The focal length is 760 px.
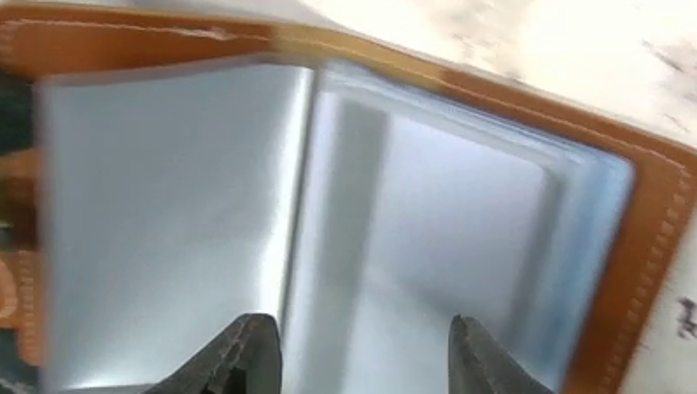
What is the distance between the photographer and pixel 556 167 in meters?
0.15

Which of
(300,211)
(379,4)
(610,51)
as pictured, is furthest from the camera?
(300,211)

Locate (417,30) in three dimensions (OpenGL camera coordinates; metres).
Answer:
(0.015, 0.036, -0.167)

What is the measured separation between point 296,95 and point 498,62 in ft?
0.16

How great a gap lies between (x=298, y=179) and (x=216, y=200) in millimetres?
20

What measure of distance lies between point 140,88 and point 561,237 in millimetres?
92

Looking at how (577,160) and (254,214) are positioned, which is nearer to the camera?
(577,160)

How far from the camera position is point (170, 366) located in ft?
0.64

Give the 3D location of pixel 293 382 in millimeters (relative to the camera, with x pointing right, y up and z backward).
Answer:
(-15, -51, -208)

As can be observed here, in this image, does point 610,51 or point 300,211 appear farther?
point 300,211

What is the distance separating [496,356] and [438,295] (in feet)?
0.20

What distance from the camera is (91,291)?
0.570 feet

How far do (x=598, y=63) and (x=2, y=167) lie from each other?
12.8cm

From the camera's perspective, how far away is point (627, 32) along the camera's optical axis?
0.14 meters

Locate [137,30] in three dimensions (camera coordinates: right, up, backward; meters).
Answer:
(-0.045, 0.035, -0.165)

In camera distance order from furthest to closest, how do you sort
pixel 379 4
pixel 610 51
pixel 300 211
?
pixel 300 211 → pixel 379 4 → pixel 610 51

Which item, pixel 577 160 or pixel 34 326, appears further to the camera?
pixel 34 326

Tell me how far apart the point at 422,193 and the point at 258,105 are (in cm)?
4.3

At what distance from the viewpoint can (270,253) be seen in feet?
0.64

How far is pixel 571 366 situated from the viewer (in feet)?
0.55

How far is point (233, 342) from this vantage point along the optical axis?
12.7cm

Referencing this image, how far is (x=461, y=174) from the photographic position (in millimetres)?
164

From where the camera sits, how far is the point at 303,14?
7.12 inches
